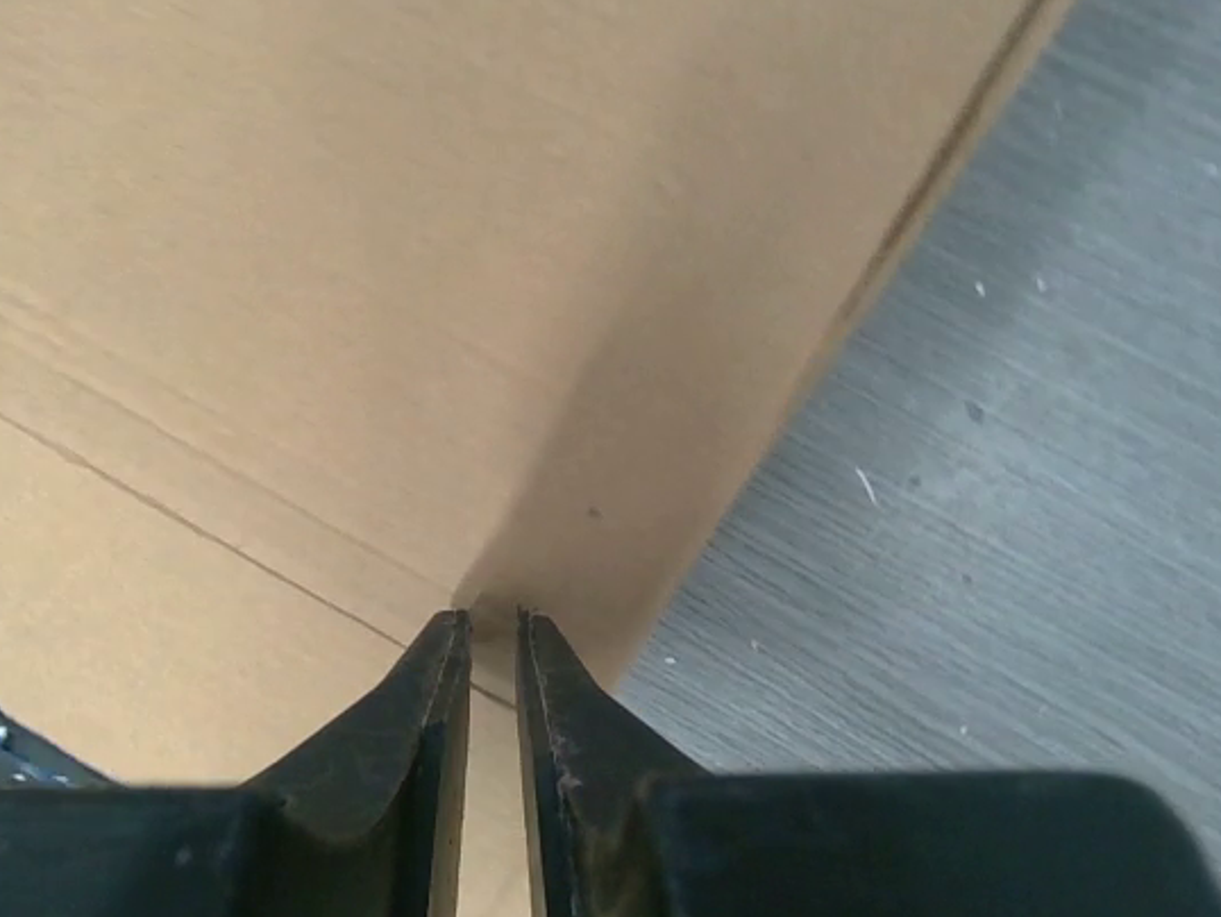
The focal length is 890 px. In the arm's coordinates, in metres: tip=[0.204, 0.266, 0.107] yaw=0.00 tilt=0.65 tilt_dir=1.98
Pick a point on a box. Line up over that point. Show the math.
Box: at (255, 314)
Spot straight below the gripper: (496, 612)
Error right in the picture ≈ -0.042 m
Error up in the picture ≈ 0.050 m
Picture right, in the arm's axes = (cos(yaw), sin(yaw)) = (cos(0.00), sin(0.00)) = (1.000, 0.000)
Picture up, in the arm's axes = (-sin(yaw), cos(yaw)) = (0.000, 1.000)
Move = error right * picture right + error up * picture up = -0.042 * (1.000, 0.000) + 0.050 * (0.000, 1.000) = (-0.042, 0.050) m
Target = tip + move = (0.204, 0.266) + (-0.042, 0.050) = (0.162, 0.316) m
Length of the move = sqrt((-0.042)^2 + 0.050^2) = 0.065 m
Lined up before the move (within 0.02 m)? 0.065 >= 0.02, so no
